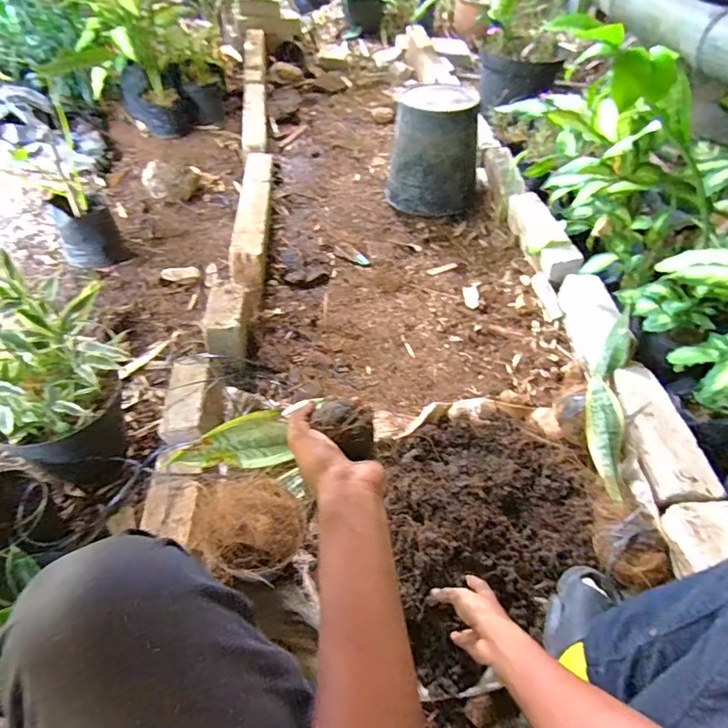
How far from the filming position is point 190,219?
5.255 feet

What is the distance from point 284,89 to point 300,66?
211mm

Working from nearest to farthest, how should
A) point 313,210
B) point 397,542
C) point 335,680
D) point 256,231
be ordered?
point 335,680, point 397,542, point 256,231, point 313,210

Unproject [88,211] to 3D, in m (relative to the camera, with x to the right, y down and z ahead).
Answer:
(-0.731, -0.404, 1.297)

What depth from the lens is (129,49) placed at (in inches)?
66.47

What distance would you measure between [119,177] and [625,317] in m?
1.676

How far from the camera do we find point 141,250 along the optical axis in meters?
1.474

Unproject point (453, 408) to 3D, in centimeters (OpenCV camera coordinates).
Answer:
(19.3, 9.7, 105.8)

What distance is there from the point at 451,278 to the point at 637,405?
2.150ft

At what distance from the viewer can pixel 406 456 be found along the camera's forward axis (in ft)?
3.105

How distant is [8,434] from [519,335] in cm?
107.2

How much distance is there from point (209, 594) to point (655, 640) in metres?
0.477

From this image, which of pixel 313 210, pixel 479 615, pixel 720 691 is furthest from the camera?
pixel 313 210

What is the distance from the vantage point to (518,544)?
818 mm

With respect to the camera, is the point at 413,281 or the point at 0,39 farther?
the point at 0,39

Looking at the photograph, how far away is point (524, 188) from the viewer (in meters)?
1.527

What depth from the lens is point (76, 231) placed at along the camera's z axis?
1281 mm

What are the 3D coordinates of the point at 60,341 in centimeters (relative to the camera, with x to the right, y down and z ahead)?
(-46.4, -3.4, 74.7)

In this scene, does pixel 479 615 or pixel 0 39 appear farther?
pixel 0 39

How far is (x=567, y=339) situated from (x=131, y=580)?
3.630 feet

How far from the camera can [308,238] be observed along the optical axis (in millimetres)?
1523

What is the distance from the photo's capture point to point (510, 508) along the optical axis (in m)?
0.861

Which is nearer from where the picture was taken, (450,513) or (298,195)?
(450,513)
